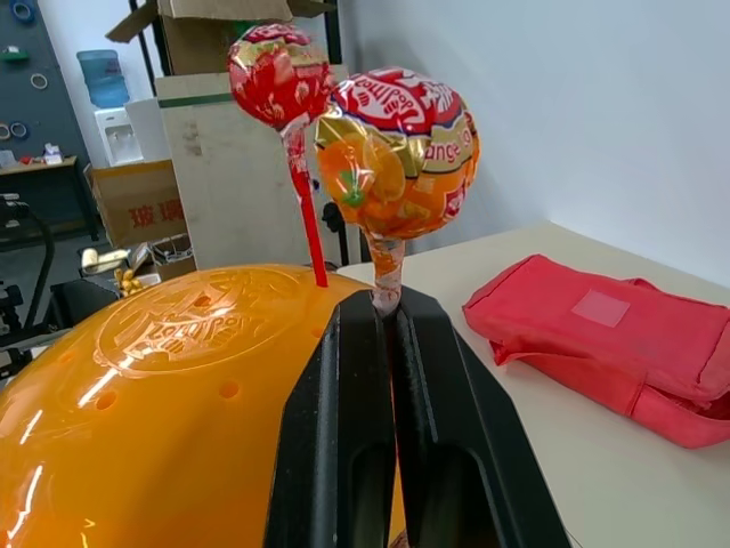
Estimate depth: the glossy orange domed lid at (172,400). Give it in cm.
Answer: It's about 11.1 cm away.
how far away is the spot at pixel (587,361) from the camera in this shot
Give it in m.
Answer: The spot at pixel (587,361) sits about 0.389 m away.
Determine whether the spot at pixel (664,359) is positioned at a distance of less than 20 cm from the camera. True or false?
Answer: False.
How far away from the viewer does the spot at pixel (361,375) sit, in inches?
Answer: About 2.6 in from the camera.
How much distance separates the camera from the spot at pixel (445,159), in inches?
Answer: Maybe 2.9 in.
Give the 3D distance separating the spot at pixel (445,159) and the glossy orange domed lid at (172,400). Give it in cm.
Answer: Just about 8.7 cm.
